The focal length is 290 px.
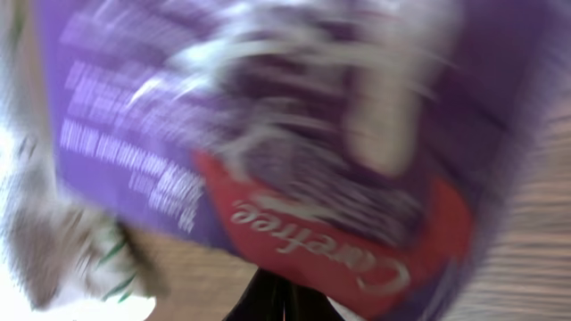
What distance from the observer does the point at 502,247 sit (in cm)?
10.8

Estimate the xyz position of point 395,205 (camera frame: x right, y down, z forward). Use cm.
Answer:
(4.5, 1.9, 11.5)

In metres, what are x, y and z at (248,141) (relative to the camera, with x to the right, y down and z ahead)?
(-0.014, -0.007, 0.118)

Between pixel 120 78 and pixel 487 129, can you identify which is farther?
pixel 120 78

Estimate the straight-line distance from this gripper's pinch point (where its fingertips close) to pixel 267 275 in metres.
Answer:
0.023

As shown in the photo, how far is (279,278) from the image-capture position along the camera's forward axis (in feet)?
0.239

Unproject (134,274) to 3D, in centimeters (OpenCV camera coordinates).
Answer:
(-7.9, 6.2, 15.3)

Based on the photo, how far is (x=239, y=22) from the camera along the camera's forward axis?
110 mm

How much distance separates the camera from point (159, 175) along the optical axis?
0.415 feet

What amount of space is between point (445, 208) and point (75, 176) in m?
0.159

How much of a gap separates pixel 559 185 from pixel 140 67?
0.162 meters

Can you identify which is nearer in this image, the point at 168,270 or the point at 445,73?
the point at 445,73

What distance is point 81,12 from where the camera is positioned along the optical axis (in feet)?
0.386

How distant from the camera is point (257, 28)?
0.108 m

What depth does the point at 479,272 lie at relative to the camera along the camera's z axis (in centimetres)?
11.2

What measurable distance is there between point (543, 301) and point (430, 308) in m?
0.039

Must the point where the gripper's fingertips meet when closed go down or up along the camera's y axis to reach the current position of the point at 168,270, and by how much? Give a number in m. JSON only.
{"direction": "down", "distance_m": 0.028}

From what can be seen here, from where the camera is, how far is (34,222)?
4.69 inches

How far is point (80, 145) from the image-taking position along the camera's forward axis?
0.127 meters

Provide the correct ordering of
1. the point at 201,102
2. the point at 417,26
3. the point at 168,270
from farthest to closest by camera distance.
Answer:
1. the point at 168,270
2. the point at 201,102
3. the point at 417,26

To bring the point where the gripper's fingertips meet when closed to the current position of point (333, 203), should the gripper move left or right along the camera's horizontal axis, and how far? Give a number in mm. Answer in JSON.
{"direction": "right", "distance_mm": 20}

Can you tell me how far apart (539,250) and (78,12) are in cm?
20.0

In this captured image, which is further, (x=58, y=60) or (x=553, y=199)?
(x=58, y=60)

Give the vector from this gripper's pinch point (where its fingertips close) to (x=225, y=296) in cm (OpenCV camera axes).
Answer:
(-3.1, 3.9, 6.0)

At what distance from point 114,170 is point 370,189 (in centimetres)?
11.1

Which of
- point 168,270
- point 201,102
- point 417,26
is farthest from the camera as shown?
point 168,270

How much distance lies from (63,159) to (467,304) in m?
0.183
